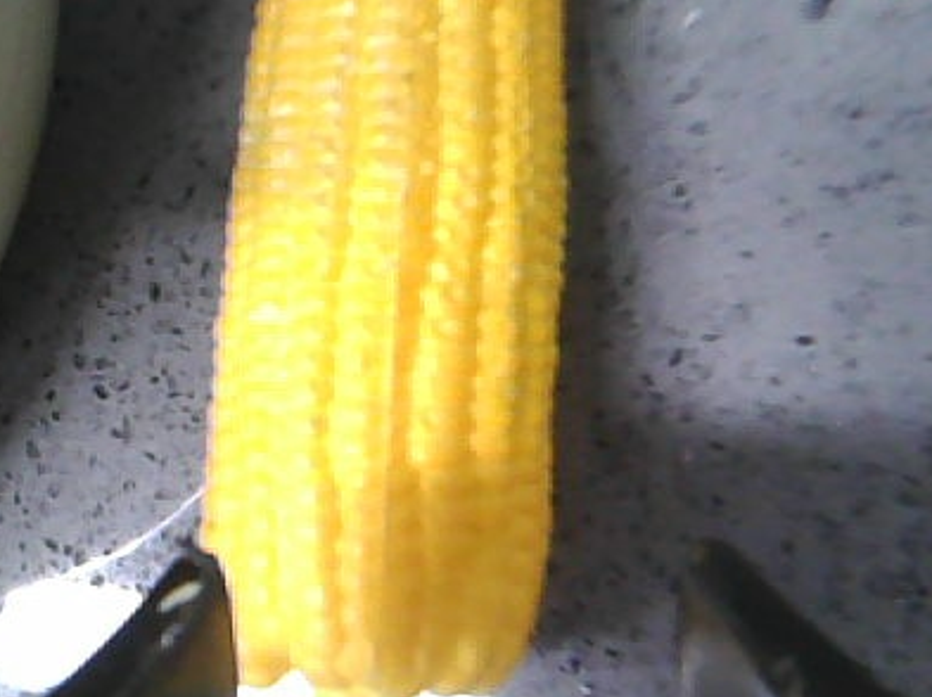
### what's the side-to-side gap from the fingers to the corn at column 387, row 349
Should be 0.3 inches left.

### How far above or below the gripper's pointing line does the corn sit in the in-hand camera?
I'd say 0.6 inches up.

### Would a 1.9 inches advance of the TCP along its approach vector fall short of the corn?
Nope

